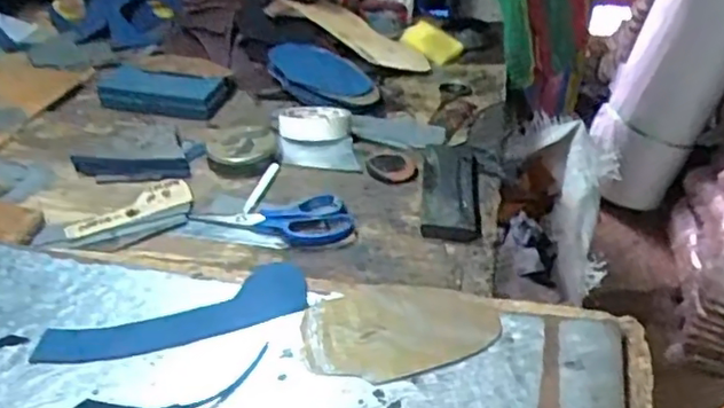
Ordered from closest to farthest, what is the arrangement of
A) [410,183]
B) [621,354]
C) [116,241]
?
[621,354] < [116,241] < [410,183]

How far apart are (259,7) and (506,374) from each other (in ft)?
2.334

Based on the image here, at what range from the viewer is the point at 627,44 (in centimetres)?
258.0

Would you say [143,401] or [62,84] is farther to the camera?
[62,84]

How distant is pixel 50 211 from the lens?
27.34 inches

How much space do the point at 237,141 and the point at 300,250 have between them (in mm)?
195

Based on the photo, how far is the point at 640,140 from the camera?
2.073 m

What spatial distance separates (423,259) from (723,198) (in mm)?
1490

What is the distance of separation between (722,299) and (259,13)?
1.222 m

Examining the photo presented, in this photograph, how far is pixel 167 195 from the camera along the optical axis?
712mm

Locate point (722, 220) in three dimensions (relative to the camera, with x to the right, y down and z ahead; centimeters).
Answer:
(93.7, 4.3, 181.6)

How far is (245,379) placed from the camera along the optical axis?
49.2cm

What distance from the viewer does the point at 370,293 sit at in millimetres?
549

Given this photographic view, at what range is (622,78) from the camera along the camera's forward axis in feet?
6.901

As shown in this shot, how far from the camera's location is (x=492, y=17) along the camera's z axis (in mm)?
1222

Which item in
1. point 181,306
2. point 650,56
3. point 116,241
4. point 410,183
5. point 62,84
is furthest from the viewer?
point 650,56

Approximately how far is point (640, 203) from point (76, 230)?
1.773 meters

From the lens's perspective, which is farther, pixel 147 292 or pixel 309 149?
pixel 309 149

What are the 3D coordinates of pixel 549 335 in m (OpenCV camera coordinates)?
(0.133, 0.093, 0.498)

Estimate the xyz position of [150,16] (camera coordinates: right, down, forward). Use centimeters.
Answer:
(-32.4, -28.7, 107.0)

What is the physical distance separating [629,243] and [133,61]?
4.918ft

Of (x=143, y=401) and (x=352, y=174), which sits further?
(x=352, y=174)

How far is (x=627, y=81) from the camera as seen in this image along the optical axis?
81.97 inches
